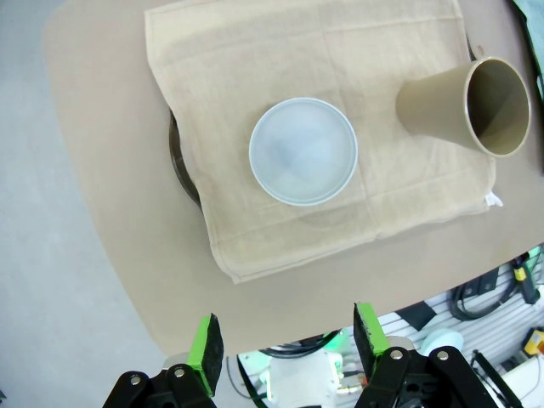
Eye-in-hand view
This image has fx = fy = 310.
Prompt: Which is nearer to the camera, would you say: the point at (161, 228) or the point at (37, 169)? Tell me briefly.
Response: Looks like the point at (161, 228).

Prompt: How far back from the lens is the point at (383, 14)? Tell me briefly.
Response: 324 mm or so.

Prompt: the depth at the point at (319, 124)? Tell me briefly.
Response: Maybe 338 mm.

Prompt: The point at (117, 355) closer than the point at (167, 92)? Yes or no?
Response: No.

